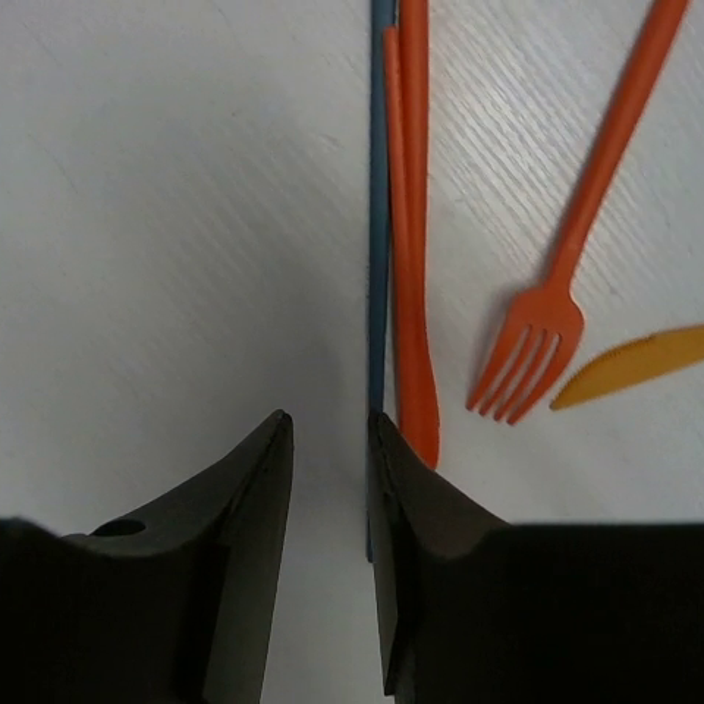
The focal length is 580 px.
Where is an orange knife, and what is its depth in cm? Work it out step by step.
Position in the image: (691, 349)
Endpoints: (678, 329), (690, 364)
Size in pixels = √((690 − 678)² + (364 − 329)²) = 37 px
Physical size ≈ 1.2 cm
Distance from the camera = focal length × physical size / size in pixels = 580 × 1.2 / 37 = 18.8 cm
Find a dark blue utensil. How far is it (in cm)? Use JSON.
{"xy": [379, 220], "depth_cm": 17.4}
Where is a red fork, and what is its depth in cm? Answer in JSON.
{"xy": [569, 263], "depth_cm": 16.9}
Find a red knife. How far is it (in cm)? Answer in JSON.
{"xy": [409, 220], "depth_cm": 17.1}
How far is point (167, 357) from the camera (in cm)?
19.2
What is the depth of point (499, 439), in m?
0.193
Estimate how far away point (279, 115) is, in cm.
16.8
